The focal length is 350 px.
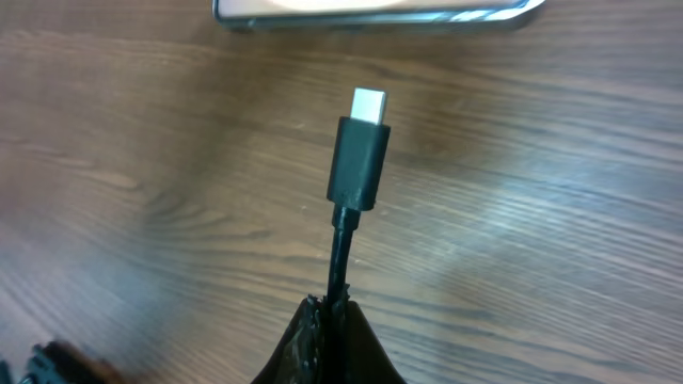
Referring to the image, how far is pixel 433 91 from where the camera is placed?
26.2 centimetres

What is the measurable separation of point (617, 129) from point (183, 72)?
39.6 cm

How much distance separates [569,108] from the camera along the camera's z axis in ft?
0.735

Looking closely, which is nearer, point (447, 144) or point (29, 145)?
point (447, 144)

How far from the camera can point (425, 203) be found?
0.824ft

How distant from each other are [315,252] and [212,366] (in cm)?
14.1

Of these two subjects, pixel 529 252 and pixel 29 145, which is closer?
pixel 529 252

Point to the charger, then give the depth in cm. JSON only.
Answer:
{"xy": [360, 164], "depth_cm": 8.5}

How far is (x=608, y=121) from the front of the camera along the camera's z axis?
21.4 centimetres

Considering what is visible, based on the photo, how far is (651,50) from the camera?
0.211m

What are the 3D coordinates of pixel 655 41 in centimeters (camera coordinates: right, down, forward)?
(19.5, -9.2, 21.1)

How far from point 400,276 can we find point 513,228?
8.3 cm

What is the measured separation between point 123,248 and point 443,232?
336 mm

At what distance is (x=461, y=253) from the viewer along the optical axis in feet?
0.773

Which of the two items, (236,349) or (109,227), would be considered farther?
(109,227)

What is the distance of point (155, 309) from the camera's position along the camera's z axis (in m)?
0.340

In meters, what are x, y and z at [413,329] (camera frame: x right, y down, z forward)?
(0.052, 0.096, 0.240)

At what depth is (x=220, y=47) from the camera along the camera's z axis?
0.364 metres
